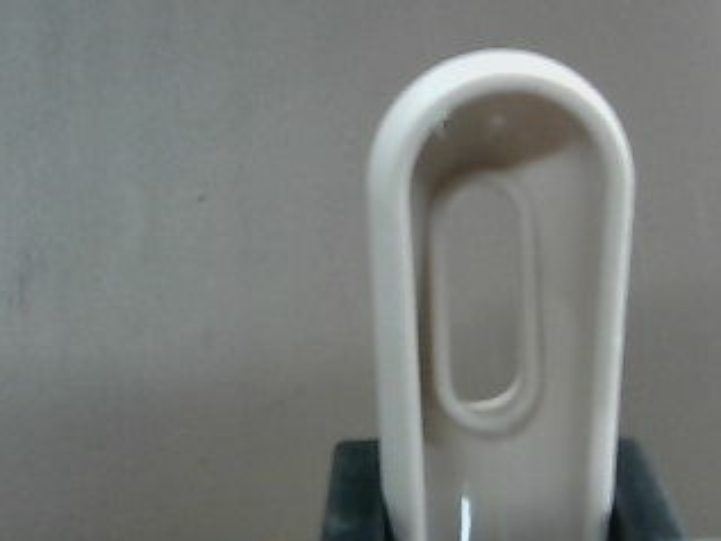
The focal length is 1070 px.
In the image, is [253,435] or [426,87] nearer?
[426,87]

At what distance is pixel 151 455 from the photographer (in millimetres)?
233

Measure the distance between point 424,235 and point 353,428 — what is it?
10.5cm

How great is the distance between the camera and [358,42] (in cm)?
24.1

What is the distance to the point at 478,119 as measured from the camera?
0.436 ft

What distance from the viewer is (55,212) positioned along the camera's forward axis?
236 millimetres

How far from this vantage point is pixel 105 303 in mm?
235

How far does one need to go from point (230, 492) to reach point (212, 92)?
0.088 meters

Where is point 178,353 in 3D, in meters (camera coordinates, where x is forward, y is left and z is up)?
(0.235, 0.039, -0.018)

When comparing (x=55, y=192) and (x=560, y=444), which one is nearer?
(x=560, y=444)

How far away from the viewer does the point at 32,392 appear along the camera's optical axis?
0.233 metres

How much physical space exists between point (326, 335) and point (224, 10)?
77 mm

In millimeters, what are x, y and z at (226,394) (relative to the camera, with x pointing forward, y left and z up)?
(234, 29, -27)

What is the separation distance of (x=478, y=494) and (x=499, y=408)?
0.013 meters

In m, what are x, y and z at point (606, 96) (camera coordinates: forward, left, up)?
(0.242, -0.057, 0.040)

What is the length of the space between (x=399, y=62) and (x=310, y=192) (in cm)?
3.6

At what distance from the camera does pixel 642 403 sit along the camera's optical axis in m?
0.237

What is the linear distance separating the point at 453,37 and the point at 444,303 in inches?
2.55

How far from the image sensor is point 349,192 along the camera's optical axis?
23.9cm

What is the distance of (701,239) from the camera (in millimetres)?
240
